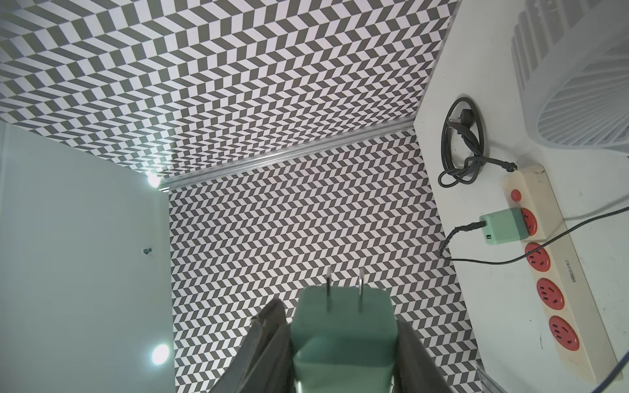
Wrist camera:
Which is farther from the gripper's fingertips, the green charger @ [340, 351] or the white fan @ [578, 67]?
white fan
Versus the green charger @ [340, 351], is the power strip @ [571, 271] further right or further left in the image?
right
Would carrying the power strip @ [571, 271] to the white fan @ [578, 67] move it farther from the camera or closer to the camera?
closer
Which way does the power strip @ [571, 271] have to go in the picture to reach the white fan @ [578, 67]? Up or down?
up
